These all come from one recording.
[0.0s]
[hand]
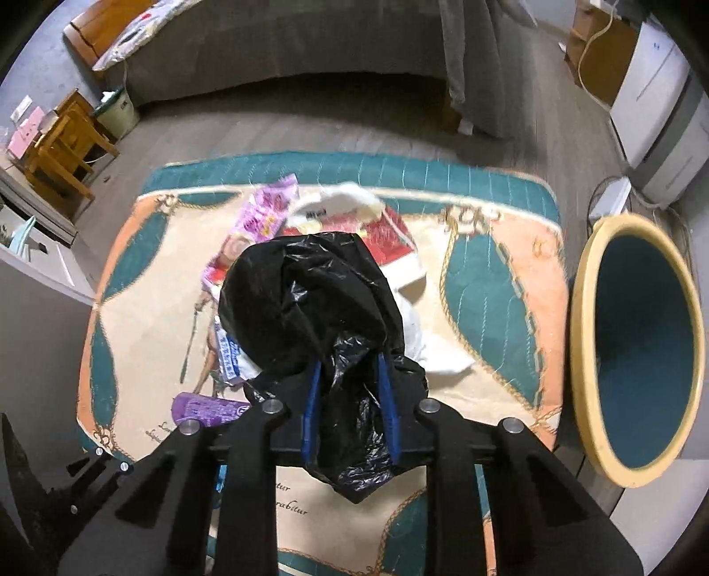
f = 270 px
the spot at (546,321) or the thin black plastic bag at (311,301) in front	thin black plastic bag at (311,301)
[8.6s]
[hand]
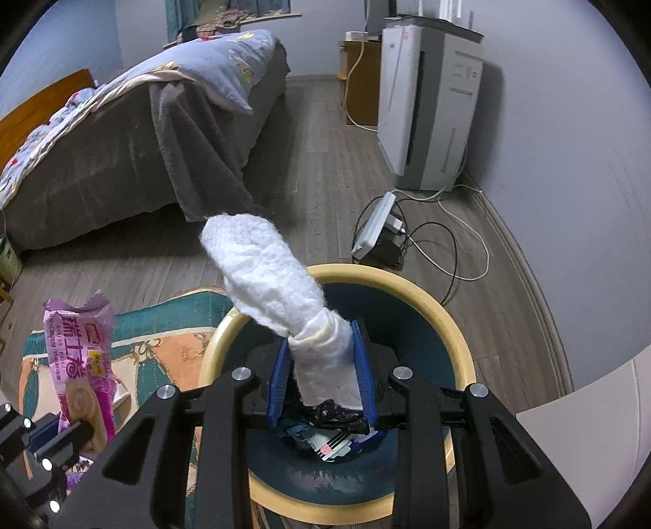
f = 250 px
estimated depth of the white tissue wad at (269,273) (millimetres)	106
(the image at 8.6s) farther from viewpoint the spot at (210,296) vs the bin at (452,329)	spot at (210,296)
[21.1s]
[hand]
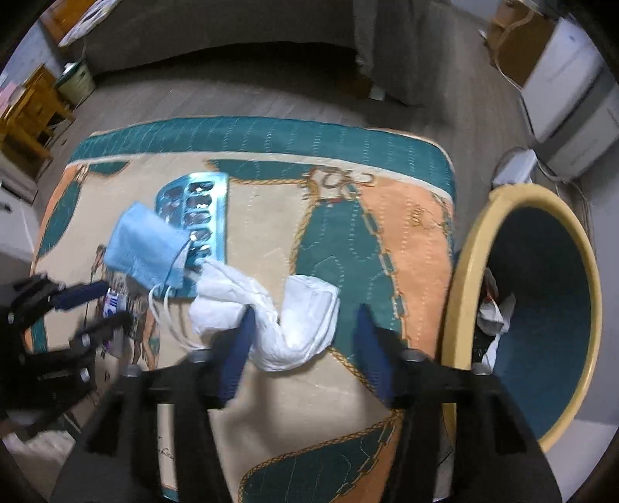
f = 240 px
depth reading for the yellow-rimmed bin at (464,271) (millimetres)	120
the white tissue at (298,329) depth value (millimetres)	130
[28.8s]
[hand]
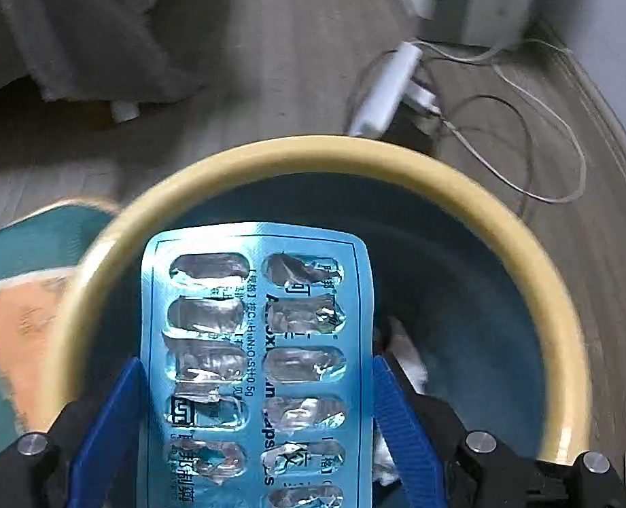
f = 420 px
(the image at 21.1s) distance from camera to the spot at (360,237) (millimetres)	153
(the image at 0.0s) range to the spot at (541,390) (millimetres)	147
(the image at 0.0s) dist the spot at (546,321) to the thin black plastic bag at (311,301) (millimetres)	171
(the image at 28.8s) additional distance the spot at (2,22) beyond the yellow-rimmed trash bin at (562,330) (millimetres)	214
